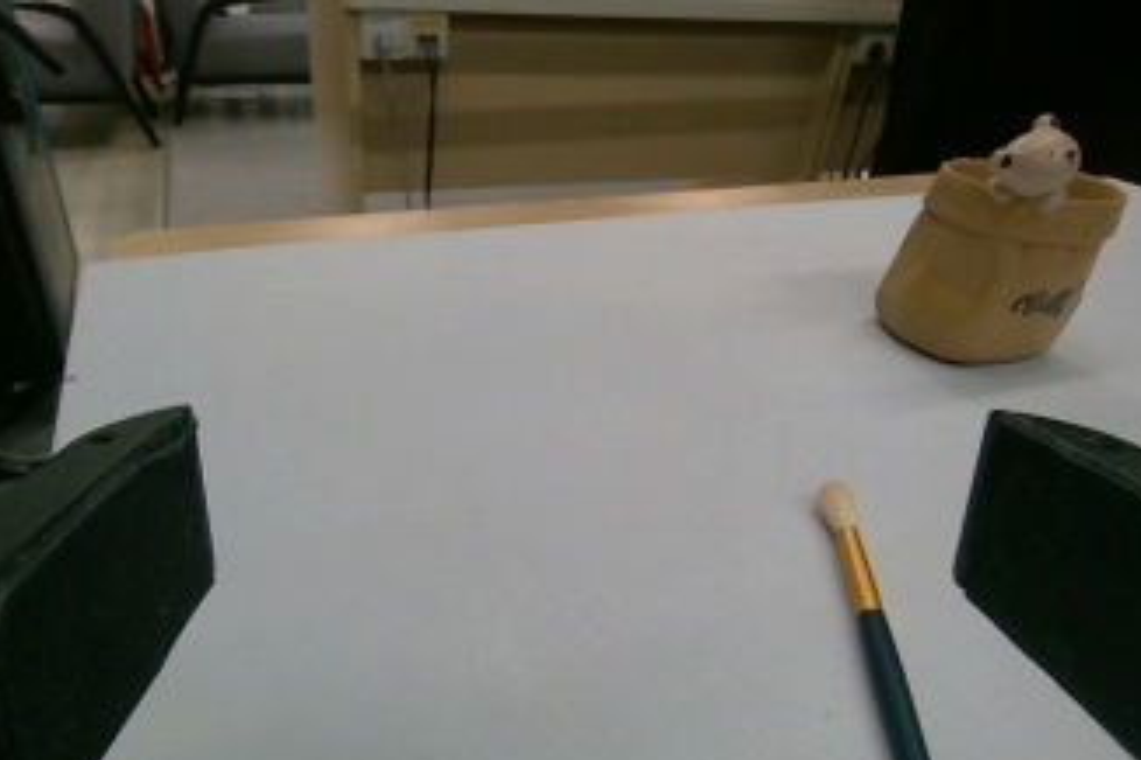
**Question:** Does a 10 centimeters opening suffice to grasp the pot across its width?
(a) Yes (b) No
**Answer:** a

